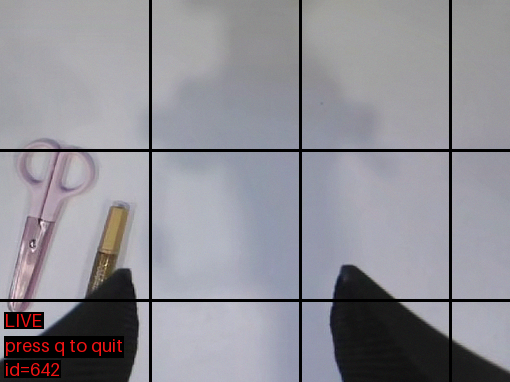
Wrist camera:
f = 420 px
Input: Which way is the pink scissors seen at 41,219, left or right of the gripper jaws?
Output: left
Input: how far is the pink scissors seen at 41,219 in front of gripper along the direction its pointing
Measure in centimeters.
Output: ~16.8 centimetres
